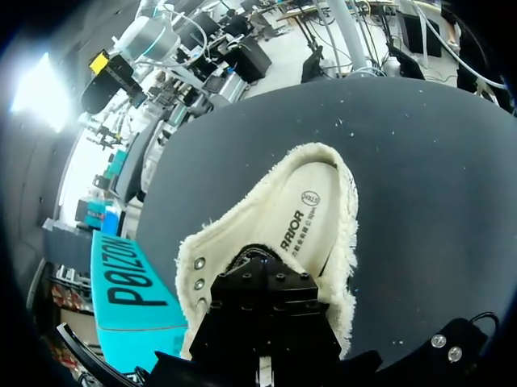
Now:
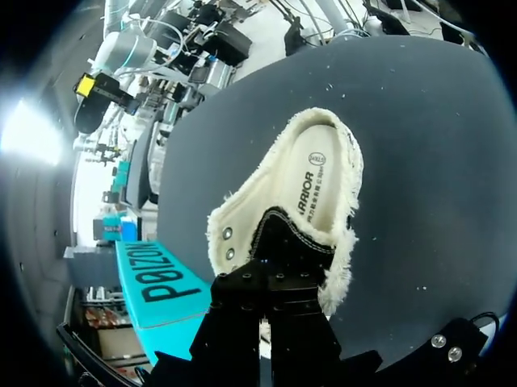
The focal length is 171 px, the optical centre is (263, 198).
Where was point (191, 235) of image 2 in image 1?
[168, 246]
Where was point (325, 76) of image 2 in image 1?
[336, 111]
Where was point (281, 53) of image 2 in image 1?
[297, 79]
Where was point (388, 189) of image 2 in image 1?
[381, 242]
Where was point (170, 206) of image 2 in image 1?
[154, 210]
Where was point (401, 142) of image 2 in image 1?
[402, 193]
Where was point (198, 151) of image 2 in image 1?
[192, 161]
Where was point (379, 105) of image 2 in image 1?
[387, 150]
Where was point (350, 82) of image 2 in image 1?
[361, 121]
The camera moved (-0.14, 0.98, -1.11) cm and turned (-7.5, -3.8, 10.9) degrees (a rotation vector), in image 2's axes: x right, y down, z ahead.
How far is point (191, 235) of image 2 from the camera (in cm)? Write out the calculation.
Same point in image 1: (168, 246)
Lens distortion: too large to triangulate
Estimated depth ~ 32.6 cm
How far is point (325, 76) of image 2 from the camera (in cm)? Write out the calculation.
Same point in image 1: (336, 111)
Lens distortion: too large to triangulate
Estimated depth ~ 17.1 cm
